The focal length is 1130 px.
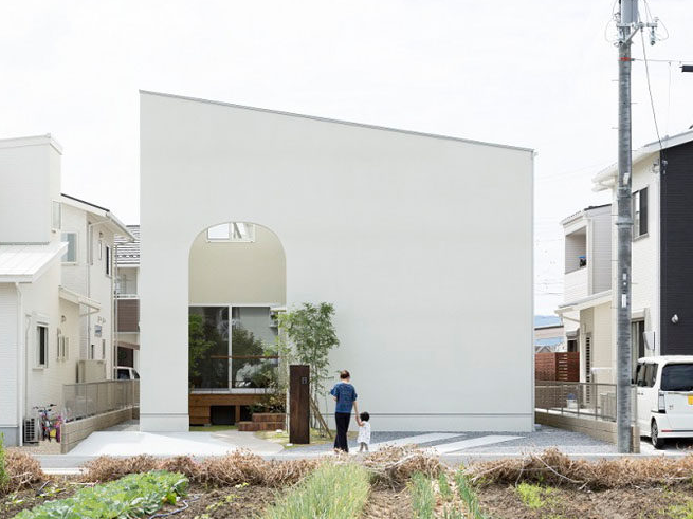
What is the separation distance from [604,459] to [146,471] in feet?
18.8

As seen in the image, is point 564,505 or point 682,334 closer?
point 564,505

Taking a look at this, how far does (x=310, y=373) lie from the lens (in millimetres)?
22335

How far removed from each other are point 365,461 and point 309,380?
7555mm

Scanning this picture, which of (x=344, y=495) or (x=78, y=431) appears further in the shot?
(x=78, y=431)

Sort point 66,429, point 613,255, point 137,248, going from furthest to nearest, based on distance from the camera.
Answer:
point 137,248 > point 613,255 > point 66,429

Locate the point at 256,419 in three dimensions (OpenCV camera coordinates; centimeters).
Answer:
(-187, 332, 2342)

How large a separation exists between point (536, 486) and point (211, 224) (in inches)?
453

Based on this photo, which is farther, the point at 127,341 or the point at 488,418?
the point at 127,341

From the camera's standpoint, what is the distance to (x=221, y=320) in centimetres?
2564

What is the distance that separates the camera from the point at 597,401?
22.8 metres

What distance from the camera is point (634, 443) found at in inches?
774

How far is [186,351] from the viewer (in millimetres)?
22762

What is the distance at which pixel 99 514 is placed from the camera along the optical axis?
9.70m

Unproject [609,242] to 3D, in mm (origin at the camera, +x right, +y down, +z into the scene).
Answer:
(7718, -496, 33152)

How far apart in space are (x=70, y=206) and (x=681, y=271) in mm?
15348

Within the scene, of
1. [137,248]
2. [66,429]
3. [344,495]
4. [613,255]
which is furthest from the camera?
[137,248]

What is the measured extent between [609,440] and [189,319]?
9.64 m

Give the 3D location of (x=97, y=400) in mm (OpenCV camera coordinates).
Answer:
(-5498, 3111, 24861)

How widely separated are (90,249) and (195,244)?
19.7 feet

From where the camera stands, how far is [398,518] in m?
11.1

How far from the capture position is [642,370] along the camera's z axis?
875 inches

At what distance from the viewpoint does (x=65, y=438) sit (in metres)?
20.0
